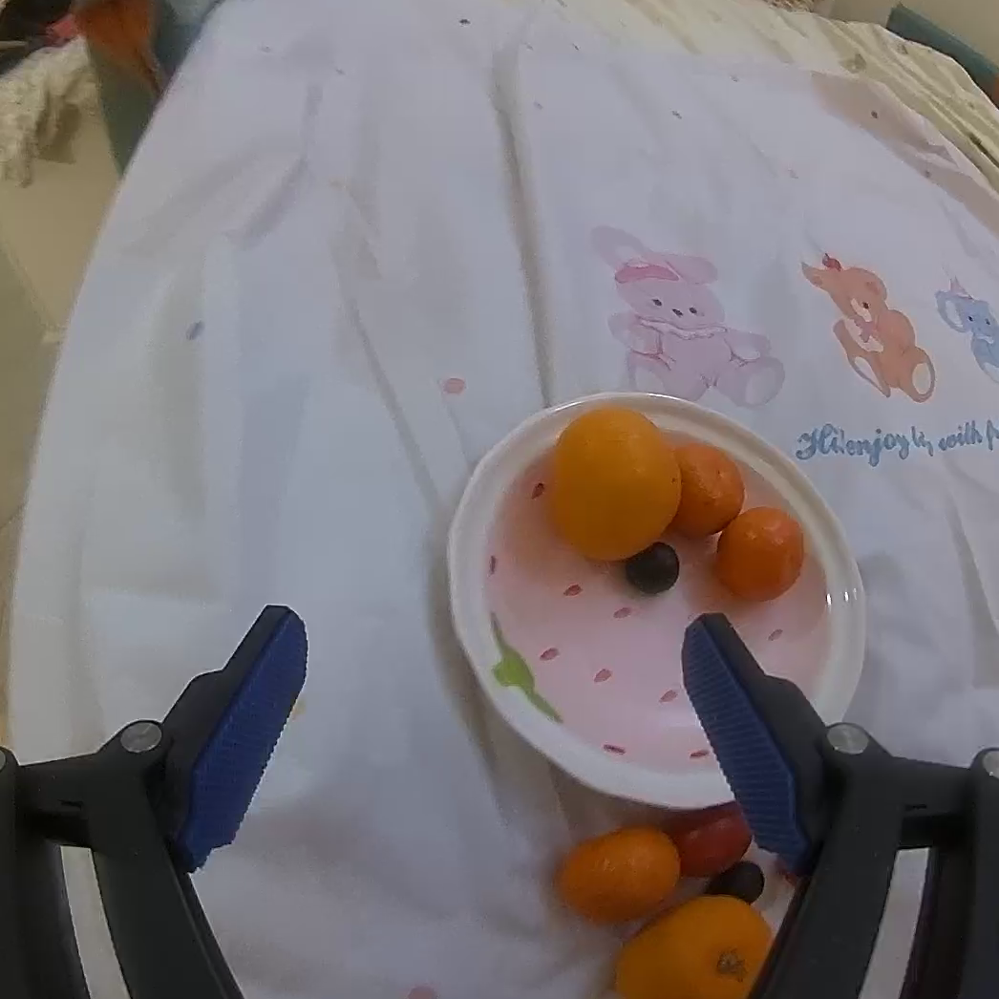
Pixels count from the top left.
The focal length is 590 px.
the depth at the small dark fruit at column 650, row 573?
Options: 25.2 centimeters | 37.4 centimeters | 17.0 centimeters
25.2 centimeters

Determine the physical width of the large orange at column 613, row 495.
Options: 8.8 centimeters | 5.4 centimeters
5.4 centimeters

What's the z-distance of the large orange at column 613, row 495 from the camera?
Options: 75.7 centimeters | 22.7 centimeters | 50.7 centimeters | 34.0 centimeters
22.7 centimeters

